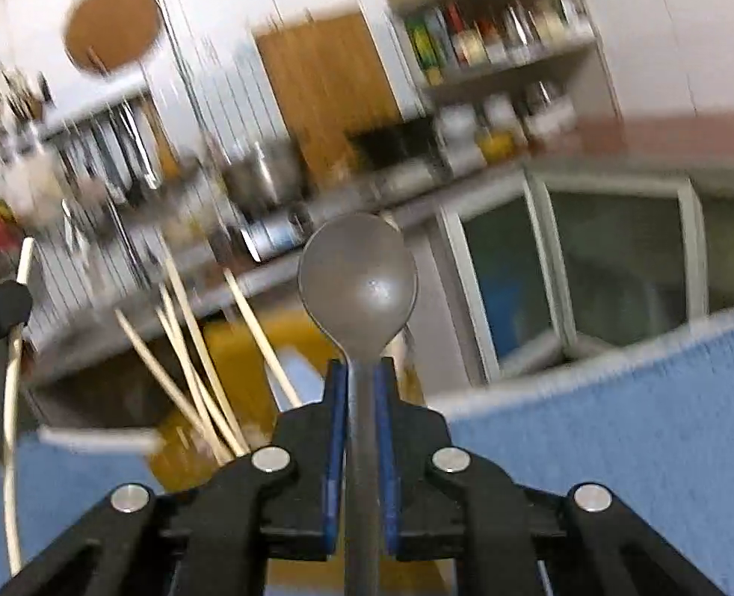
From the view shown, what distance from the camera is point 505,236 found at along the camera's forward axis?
1270mm

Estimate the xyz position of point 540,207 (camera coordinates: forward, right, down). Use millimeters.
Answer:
(1254, 507, -256)

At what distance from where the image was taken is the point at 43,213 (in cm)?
118.4

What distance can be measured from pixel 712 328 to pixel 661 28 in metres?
1.312

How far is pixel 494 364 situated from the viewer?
1.356m

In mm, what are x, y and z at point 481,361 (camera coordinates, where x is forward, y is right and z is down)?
(1338, 341, 194)

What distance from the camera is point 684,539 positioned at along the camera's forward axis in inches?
7.63

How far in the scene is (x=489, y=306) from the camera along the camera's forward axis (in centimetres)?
131.1

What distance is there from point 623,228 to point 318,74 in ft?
3.759

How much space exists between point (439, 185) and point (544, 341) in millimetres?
633

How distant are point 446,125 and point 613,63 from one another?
68.0 cm

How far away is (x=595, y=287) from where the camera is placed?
1.235 m

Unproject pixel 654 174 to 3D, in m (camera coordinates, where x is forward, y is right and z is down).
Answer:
(0.835, 0.629, -0.252)

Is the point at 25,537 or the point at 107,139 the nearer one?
the point at 25,537

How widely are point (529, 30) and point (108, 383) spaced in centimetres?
170.5

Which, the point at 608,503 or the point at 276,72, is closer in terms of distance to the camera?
the point at 608,503

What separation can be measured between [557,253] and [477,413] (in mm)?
1050

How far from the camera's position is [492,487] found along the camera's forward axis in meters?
0.073

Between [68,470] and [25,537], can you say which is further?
[68,470]

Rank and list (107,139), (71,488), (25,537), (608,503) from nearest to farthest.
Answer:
(608,503), (25,537), (71,488), (107,139)

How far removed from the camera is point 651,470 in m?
0.251

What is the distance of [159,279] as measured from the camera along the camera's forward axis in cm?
137.0

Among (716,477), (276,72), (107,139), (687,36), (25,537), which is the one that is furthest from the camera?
(276,72)
